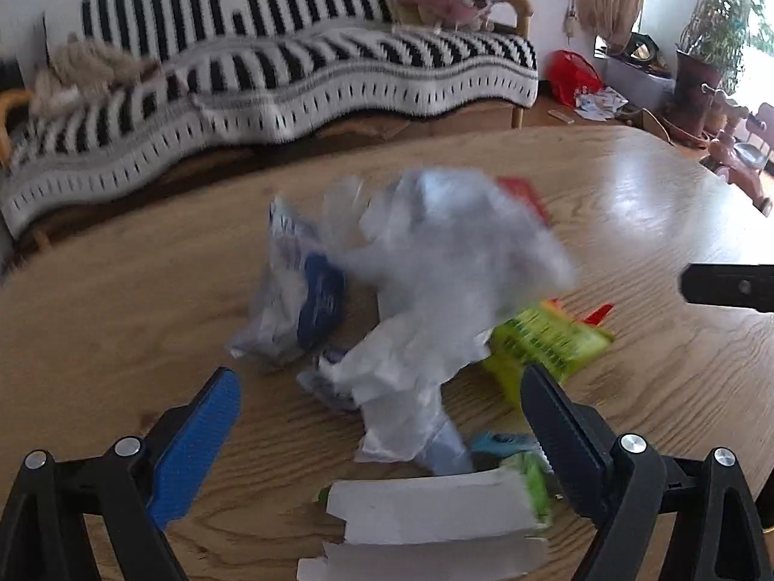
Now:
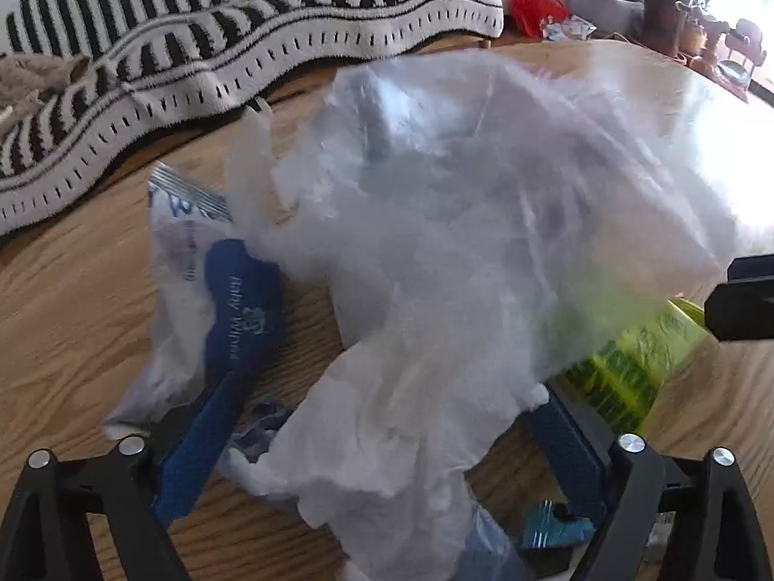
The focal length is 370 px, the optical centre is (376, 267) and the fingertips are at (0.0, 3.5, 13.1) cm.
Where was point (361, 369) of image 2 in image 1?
[395, 328]
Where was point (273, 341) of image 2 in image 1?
[334, 317]
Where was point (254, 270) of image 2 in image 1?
[330, 272]
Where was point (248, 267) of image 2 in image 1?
[327, 270]
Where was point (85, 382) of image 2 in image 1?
[176, 332]
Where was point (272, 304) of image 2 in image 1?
[338, 295]
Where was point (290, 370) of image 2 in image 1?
[342, 337]
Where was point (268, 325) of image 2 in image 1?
[334, 307]
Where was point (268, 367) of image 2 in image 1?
[329, 332]
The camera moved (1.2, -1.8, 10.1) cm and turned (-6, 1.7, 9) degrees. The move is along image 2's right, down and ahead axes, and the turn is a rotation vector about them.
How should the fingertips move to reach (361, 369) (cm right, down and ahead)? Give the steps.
In image 1: (395, 328)
Lens distortion: small
With the camera's turn undone = (395, 328) rotated by (6, -1.7, -9) degrees = (390, 286)
Shift in y = 286 - 369 = -83 px
Pixels from centre = 286 - 267 = 19 px
Depth = (focal length * move down - pixels from centre * move ahead) / shift = (370 * (-1.8) - 19 * 10.1) / (-83) = (-666 - 191.9) / (-83) = -857.9 / (-83) = 10.3 cm
Right of the camera = (x - centre x) * depth / focal length = (361 - 376) * 10.3 / 370 = -0.4 cm
Down from the camera = (y - centre y) * depth / focal length = (369 - 267) * 10.3 / 370 = 2.8 cm
Offset = (right, down, depth) - fingertips = (-0.4, 2.8, 10.3) - (0.0, 3.5, 13.1) = (-0.4, -0.7, -2.8) cm
Between the fingers? maybe
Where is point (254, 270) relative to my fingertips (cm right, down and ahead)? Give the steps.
In image 1: (330, 272)
Lens distortion: too large to triangulate
Depth by eye ≈ 14.1 cm
Right of the camera ≈ -4.9 cm
Down from the camera ≈ 0.1 cm
Offset = (right, down, depth) - fingertips = (-4.9, 0.1, 14.1) - (0.0, 3.5, 13.1) = (-4.9, -3.4, 1.0) cm
Between the fingers? no
